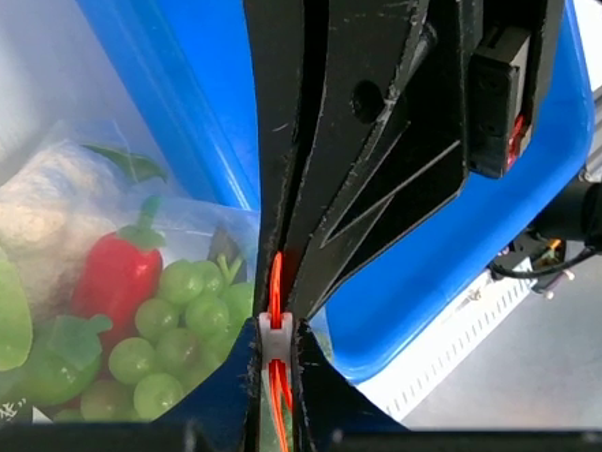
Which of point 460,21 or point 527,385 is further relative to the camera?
point 527,385

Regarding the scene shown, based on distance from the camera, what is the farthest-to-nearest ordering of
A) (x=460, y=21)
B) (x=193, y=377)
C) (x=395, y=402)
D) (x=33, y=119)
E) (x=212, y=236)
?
(x=395, y=402) > (x=33, y=119) > (x=212, y=236) > (x=193, y=377) > (x=460, y=21)

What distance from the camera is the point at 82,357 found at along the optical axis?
7.83 inches

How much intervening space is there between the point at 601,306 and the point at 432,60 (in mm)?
714

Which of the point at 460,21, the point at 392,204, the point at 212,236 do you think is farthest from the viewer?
the point at 212,236

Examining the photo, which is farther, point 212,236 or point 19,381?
point 212,236

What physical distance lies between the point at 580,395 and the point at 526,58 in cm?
71.3

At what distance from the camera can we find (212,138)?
24.2 centimetres

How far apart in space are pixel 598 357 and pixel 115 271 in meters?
0.726

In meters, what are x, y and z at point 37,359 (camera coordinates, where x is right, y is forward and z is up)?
(-0.100, 0.196, -0.051)

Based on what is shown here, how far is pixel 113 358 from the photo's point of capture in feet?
0.661

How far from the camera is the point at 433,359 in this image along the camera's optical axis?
0.527 m

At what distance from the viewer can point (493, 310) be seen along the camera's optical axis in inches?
22.78

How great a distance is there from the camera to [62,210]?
0.230 m

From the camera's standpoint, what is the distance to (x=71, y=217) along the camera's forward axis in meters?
0.231

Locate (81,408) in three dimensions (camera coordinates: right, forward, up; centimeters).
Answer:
(-8.2, 19.0, -6.8)

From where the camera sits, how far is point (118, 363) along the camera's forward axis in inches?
7.89

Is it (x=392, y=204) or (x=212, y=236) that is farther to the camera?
(x=212, y=236)

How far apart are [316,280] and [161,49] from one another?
130mm

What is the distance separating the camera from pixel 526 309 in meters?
0.616

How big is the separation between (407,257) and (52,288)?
0.236 metres

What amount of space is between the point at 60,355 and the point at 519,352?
1.815 feet

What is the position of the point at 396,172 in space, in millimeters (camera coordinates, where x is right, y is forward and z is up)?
(27, 155, 15)
